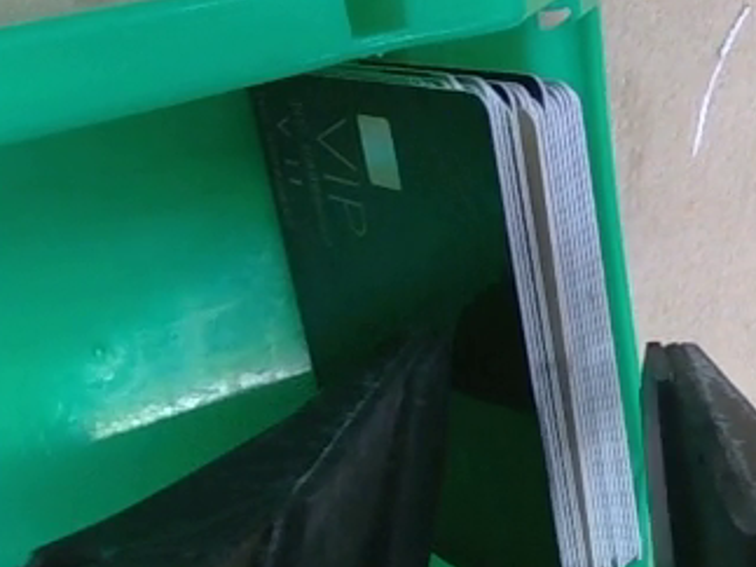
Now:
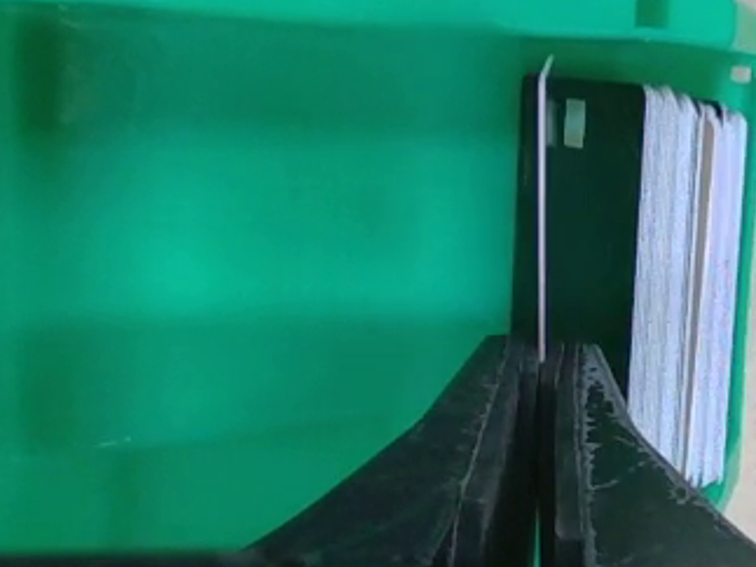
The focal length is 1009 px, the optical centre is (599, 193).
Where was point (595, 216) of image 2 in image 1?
moved
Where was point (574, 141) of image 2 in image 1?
moved
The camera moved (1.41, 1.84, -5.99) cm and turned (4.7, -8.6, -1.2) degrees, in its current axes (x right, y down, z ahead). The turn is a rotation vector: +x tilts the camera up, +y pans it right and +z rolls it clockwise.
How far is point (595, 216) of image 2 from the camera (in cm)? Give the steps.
Same point in image 1: it moved, so can't triangulate
Estimated depth: about 22.4 cm
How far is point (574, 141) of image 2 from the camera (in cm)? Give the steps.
Same point in image 1: it moved, so can't triangulate
Estimated depth: about 22.7 cm
